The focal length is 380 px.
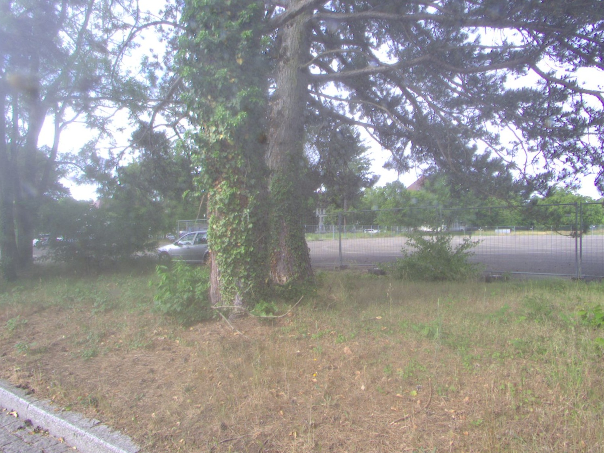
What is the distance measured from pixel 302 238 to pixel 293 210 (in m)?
0.53

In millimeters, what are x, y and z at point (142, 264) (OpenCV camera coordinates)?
(-5252, 1221, 12570)

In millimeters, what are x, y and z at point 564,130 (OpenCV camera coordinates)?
(4866, -1712, 7051)

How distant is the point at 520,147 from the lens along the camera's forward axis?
8.30 meters

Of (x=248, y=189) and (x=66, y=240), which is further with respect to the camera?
(x=66, y=240)

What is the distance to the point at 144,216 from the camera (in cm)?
1313

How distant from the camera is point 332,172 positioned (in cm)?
1371

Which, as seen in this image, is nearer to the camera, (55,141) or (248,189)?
(248,189)

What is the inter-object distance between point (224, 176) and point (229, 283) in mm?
1275

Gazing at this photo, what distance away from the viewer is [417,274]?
387 inches

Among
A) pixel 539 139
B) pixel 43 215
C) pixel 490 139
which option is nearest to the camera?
pixel 539 139

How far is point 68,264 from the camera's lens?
1242 cm

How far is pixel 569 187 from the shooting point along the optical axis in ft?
24.4

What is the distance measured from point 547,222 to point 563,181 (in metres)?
1.13

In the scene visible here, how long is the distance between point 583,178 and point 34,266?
14.1m

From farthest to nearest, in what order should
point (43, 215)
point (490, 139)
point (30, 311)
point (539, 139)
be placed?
1. point (43, 215)
2. point (490, 139)
3. point (539, 139)
4. point (30, 311)

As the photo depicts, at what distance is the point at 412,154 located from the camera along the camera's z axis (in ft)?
42.4

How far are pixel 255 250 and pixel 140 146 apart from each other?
8060 millimetres

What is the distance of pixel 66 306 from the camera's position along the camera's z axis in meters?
6.19

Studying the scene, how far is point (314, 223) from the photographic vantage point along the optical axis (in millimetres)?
14542

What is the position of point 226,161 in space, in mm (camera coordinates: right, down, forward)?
(-921, -758, 4699)

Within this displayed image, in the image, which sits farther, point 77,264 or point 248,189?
point 77,264

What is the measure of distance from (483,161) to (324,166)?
5.75m
